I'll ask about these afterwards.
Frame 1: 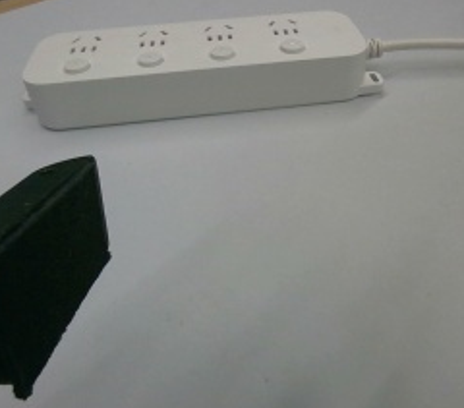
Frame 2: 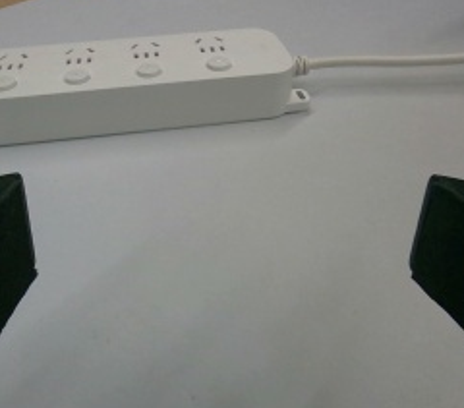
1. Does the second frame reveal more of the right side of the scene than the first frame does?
yes
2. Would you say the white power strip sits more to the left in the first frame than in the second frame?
no
